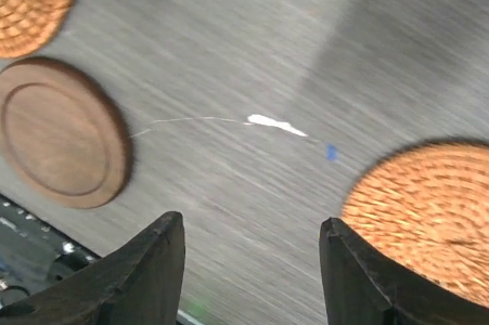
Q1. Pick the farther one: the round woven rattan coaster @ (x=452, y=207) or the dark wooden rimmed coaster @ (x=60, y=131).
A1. Of the round woven rattan coaster @ (x=452, y=207) and the dark wooden rimmed coaster @ (x=60, y=131), the more distant from the viewpoint is the dark wooden rimmed coaster.

